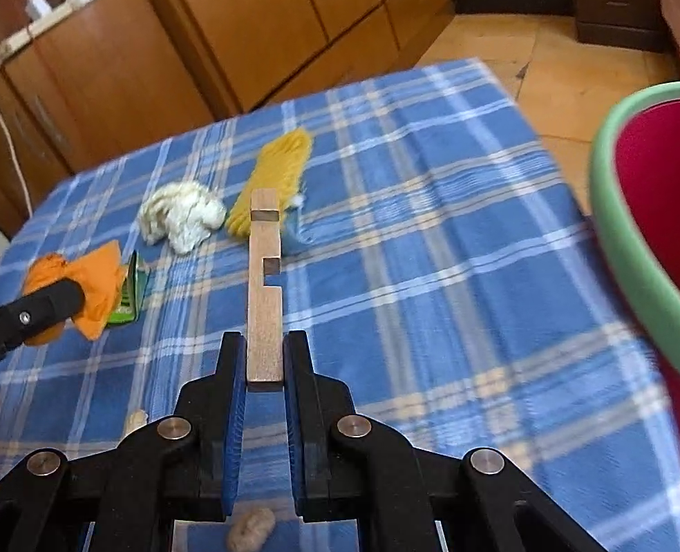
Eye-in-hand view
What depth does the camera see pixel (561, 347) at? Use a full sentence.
The z-distance from the camera to pixel (561, 347) is 0.178 m.

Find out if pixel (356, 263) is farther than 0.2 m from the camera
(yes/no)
yes

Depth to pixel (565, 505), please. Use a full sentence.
The distance from the camera to pixel (565, 505) comes out to 0.134 m.

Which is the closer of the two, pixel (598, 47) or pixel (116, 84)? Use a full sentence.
Depth-wise, of pixel (598, 47) and pixel (116, 84), the nearer is pixel (116, 84).

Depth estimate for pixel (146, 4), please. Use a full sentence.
The range from the camera to pixel (146, 4) is 0.694 m.

